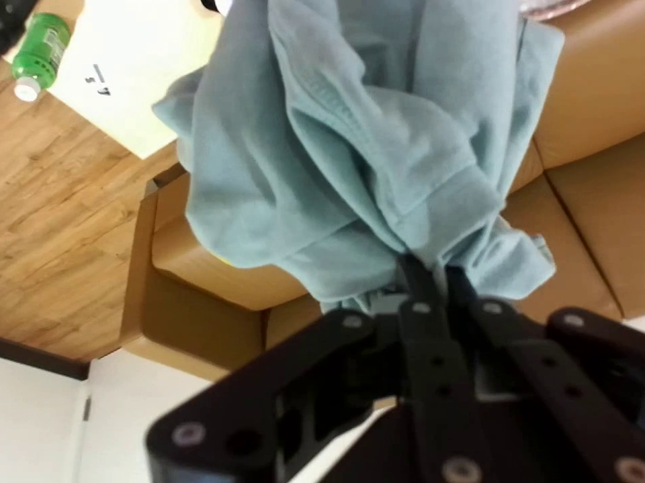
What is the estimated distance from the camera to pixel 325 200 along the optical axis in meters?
0.172

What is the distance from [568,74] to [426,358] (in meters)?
1.299

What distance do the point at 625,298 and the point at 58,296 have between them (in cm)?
228.1

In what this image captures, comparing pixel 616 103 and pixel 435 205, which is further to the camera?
pixel 616 103

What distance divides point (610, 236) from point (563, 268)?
14.9cm

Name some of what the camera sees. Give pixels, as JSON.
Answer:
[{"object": "shirt", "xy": [314, 168]}]

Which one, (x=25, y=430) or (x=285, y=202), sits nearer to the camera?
(x=285, y=202)

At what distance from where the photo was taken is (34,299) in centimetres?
232.2

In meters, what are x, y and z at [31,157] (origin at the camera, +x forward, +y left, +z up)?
(1.706, 0.977, 0.282)

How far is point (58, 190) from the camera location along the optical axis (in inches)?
72.23

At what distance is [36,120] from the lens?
159.7cm

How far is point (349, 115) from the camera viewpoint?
153 mm

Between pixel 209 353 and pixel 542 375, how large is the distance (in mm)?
1577

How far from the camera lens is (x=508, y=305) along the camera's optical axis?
0.130 meters

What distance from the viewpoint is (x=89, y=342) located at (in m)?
2.681

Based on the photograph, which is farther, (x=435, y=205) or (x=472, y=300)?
(x=435, y=205)

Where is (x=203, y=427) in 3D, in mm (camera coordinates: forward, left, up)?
(87, 21, -33)

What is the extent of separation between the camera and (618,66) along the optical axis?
116.5 cm
